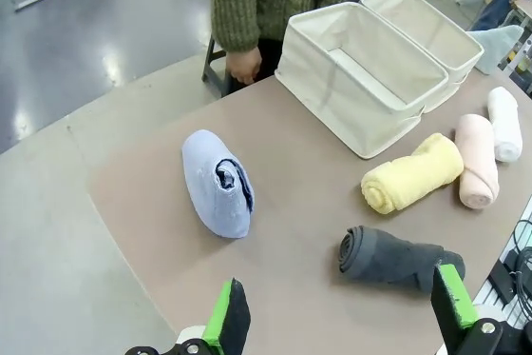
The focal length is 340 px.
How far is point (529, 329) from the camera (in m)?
0.079
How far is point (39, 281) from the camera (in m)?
1.076
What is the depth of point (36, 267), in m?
1.096
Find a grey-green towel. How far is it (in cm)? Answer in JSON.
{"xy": [374, 255], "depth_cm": 46.4}
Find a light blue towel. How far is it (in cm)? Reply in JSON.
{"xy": [218, 184], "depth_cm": 34.1}
